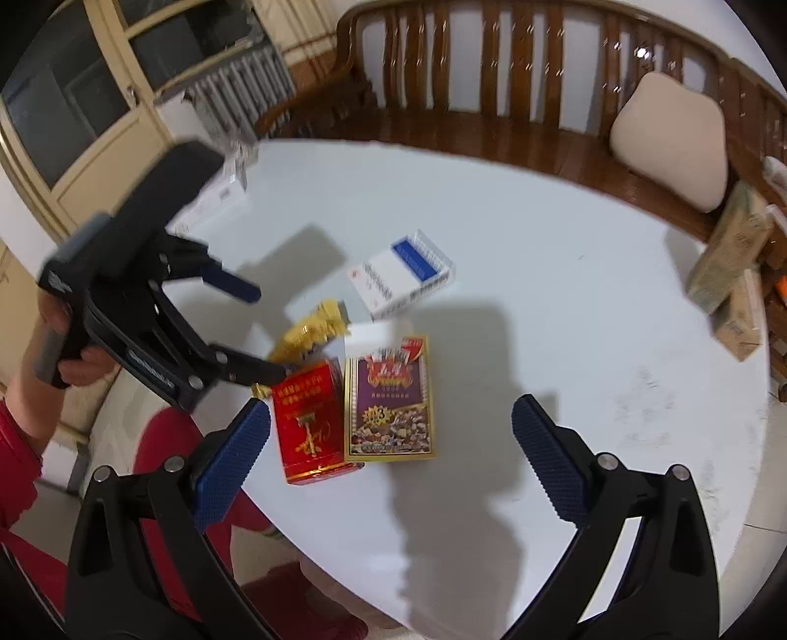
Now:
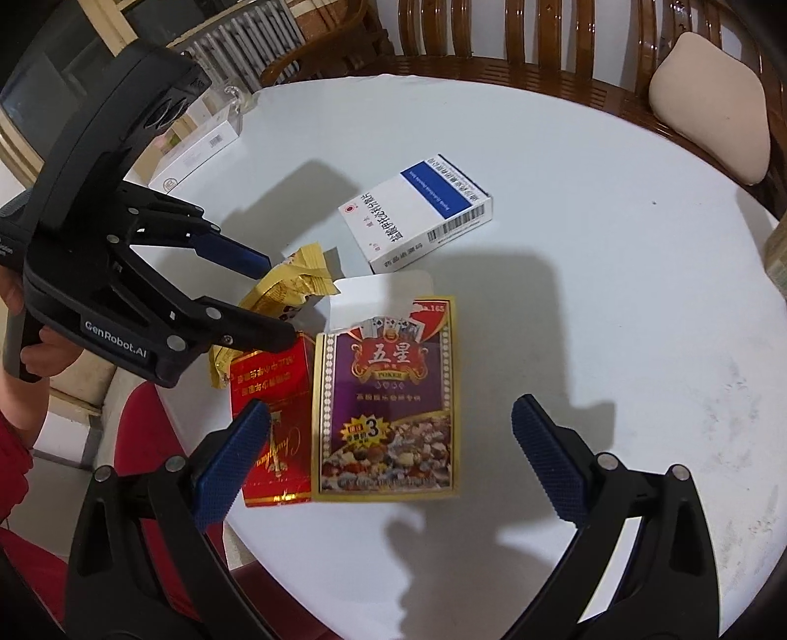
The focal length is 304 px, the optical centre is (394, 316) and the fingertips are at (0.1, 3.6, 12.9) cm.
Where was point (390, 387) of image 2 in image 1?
[390, 389]
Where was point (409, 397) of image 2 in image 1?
[402, 395]
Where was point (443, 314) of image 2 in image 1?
[421, 346]
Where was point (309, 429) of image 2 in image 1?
[340, 417]
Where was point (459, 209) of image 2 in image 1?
[432, 275]
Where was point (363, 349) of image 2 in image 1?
[374, 367]
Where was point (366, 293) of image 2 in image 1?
[369, 334]
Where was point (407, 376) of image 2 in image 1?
[400, 383]
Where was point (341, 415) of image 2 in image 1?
[362, 406]
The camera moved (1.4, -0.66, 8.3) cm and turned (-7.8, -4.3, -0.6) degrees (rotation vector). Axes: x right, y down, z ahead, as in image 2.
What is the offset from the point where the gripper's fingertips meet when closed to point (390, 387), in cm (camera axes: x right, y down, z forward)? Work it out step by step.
Same point in image 1: (390, 389)
Lens distortion: small
With the camera's turn undone = (390, 389) rotated by (7.8, 4.3, 0.6) degrees = (412, 347)
Disparity in y = 347 - 387 = -40 px
Pixels from centre = 347 - 316 = 31 px
Depth = (focal length * move down - pixels from centre * move ahead) / disparity = (304 * (-0.66) - 31 * 8.3) / (-40) = (-200.64 - 257.3) / (-40) = -457.94 / (-40) = 11.4 cm
Right of the camera = (x - centre x) * depth / focal length = (390 - 394) * 11.4 / 304 = -0.1 cm
Down from the camera = (y - centre y) * depth / focal length = (387 - 316) * 11.4 / 304 = 2.7 cm
From the fingertips = (right, down, depth) - fingertips = (-0.1, 2.7, 11.4) - (0.1, 3.6, 12.9) = (-0.2, -0.9, -1.5) cm
Between the fingers? maybe
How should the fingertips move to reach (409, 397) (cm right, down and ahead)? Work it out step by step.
Same point in image 1: (402, 395)
Lens distortion: small
With the camera's turn undone = (402, 395) rotated by (7.8, 4.3, 0.6) degrees = (424, 353)
Disparity in y = 353 - 397 = -44 px
Pixels from centre = 353 - 316 = 37 px
Depth = (focal length * move down - pixels from centre * move ahead) / disparity = (304 * (-0.66) - 37 * 8.3) / (-44) = (-200.64 - 307.1) / (-44) = -507.74 / (-44) = 11.5 cm
Right of the camera = (x - centre x) * depth / focal length = (409 - 394) * 11.5 / 304 = 0.6 cm
Down from the camera = (y - centre y) * depth / focal length = (397 - 316) * 11.5 / 304 = 3.1 cm
From the fingertips = (right, down, depth) - fingertips = (0.6, 3.1, 11.5) - (0.1, 3.6, 12.9) = (0.5, -0.5, -1.4) cm
Between the fingers? yes
